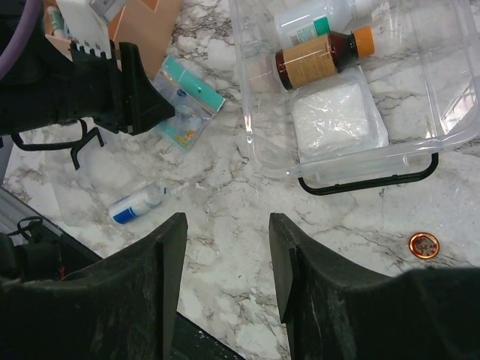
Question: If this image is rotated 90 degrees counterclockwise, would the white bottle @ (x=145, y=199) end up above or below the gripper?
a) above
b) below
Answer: b) below

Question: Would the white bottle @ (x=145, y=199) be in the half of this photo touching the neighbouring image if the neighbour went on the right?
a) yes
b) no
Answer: b) no

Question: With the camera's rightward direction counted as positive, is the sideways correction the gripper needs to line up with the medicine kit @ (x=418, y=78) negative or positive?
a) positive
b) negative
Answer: a) positive

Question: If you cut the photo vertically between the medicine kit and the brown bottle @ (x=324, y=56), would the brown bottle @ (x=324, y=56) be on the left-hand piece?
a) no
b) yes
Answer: b) yes

